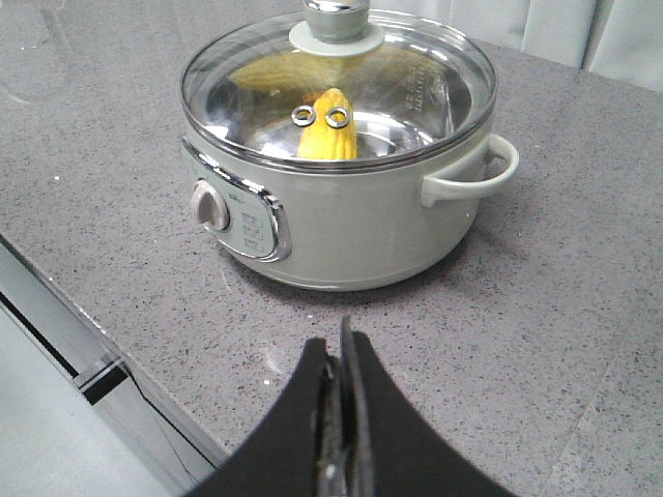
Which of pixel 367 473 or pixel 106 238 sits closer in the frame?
pixel 367 473

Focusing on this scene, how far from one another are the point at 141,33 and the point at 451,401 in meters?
0.725

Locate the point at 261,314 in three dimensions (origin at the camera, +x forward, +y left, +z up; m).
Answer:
(0.405, 0.053, -0.062)

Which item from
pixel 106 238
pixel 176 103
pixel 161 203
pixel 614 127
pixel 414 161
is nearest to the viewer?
pixel 414 161

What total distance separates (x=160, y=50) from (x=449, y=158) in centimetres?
58.0

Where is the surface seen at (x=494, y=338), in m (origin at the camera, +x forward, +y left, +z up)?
(0.383, -0.124, -0.076)

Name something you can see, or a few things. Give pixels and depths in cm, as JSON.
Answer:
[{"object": "yellow corn", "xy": [328, 129], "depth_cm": 34.7}]

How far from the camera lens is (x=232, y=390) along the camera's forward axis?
0.358 metres

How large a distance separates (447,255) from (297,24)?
0.738 feet

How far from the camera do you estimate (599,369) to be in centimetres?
36.2

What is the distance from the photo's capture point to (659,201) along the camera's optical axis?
48.7cm

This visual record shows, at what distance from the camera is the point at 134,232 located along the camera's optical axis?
18.80 inches

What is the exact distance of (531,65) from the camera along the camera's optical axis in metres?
0.687

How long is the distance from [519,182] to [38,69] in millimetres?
656

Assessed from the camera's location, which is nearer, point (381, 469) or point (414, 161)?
point (381, 469)

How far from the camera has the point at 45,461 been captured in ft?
3.177

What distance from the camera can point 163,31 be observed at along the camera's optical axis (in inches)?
31.50

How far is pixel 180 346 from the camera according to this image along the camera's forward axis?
1.265 feet
